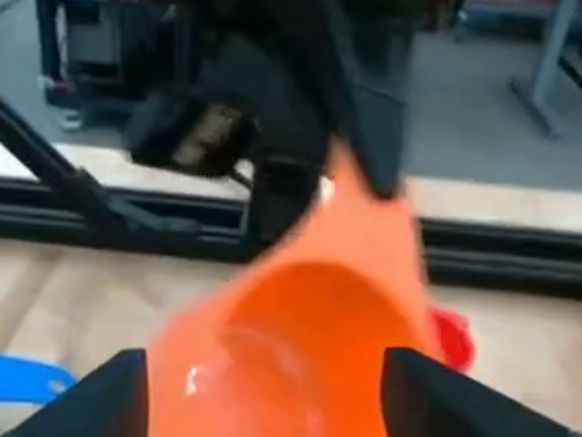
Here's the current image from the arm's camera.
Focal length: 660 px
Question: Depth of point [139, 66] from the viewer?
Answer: 108 inches

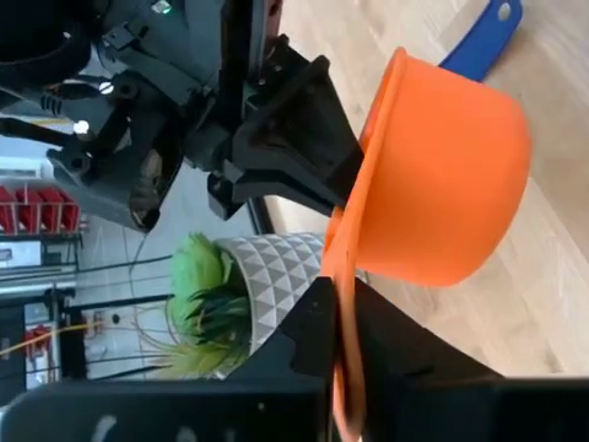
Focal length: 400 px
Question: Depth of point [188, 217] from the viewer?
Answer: 132 inches

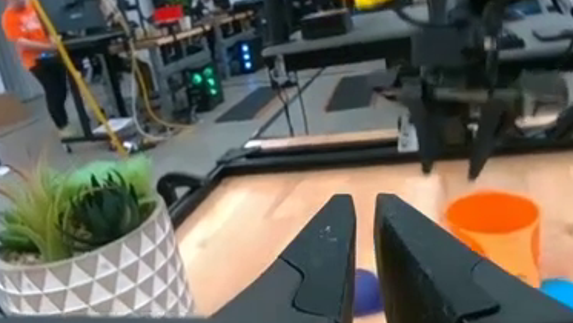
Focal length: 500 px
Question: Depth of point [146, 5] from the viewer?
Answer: 214 inches

